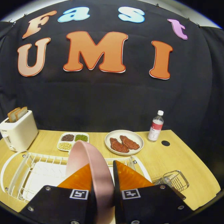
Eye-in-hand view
Query: What is the range offset of the wooden table seen at (188, 159) behind the white toaster seen at (19, 132)? Answer in centimeters.
Result: 8.0 cm.
Query: how far away is the surface at (80, 77) from the camera in this shot
Answer in centimeters.
Result: 55.0 cm.
Query: whats closer to the camera the surface at (69, 162) or the surface at (143, 136)
Result: The surface at (69, 162).
Query: Camera distance of the surface at (31, 117)? Answer in centimeters.
Result: 42.8 cm.
Query: Is the surface at (57, 161) more than 18 cm from where the picture was taken?
Result: Yes.
Query: I need the actual distance from the wooden table seen at (188, 159) to the white toaster seen at (19, 132), not the on-screen one. Answer in centimeters.
Result: 78.4 cm.
